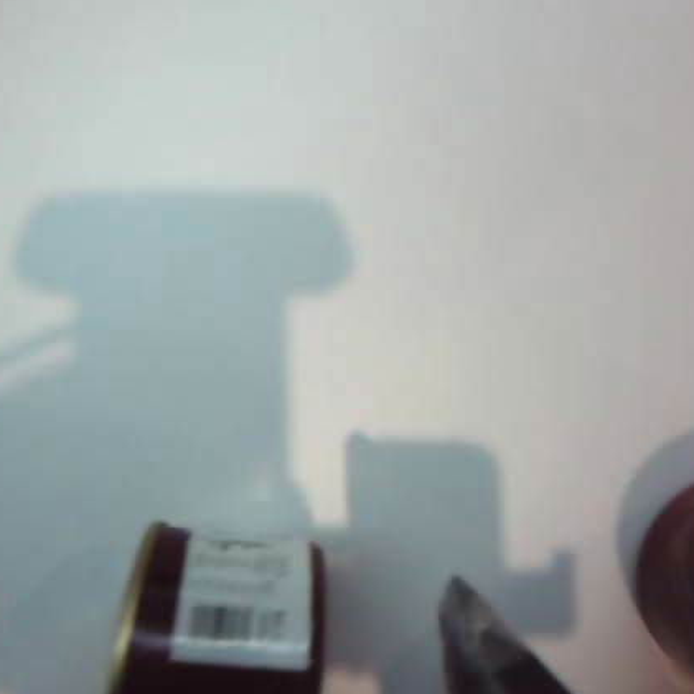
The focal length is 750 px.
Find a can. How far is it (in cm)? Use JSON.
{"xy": [225, 609], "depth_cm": 13.5}
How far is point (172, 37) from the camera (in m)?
0.200
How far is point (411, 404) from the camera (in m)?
0.187
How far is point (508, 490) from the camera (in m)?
0.184
